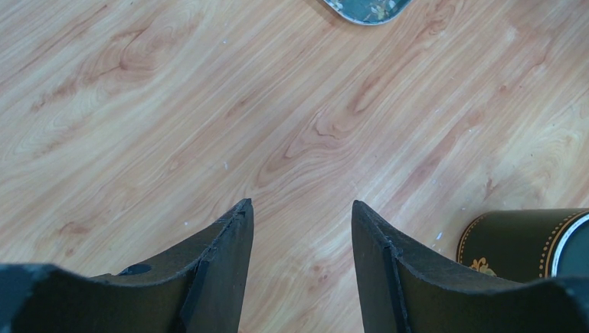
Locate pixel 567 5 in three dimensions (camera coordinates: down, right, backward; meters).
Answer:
(-0.187, 0.317, -0.371)

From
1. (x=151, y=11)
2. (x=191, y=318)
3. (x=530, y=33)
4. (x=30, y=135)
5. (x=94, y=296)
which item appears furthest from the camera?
(x=530, y=33)

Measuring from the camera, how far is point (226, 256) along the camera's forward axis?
9.5cm

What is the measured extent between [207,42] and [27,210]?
0.224 m

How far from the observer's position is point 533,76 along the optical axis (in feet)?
1.160

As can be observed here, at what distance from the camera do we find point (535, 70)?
355mm

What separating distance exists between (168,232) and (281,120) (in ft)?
0.484

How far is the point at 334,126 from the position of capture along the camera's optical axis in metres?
0.329

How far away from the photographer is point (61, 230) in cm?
29.7

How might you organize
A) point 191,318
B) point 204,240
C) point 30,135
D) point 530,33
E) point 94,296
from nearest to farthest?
point 94,296, point 191,318, point 204,240, point 30,135, point 530,33

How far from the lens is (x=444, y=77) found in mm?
346

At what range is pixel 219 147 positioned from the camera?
318 mm

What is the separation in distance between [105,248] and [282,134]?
0.623 ft

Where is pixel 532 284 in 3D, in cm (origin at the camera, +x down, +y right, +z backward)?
(1.4, 2.8, -3.8)

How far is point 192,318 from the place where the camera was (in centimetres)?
6.6

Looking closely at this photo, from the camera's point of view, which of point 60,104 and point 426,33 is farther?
point 426,33

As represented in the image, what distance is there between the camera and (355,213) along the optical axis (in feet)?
0.451

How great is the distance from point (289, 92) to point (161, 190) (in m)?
0.154

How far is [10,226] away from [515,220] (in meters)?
0.432

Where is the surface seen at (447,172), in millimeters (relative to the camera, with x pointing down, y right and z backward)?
(6, 156, -330)

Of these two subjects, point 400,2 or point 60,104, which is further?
point 400,2

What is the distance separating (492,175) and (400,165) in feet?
0.327

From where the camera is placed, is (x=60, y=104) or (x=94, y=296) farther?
(x=60, y=104)
